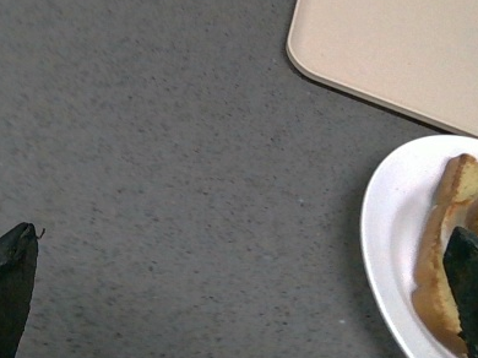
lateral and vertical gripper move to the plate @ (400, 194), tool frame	14.6 cm to the right, 13.6 cm down
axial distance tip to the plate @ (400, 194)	21.8 cm
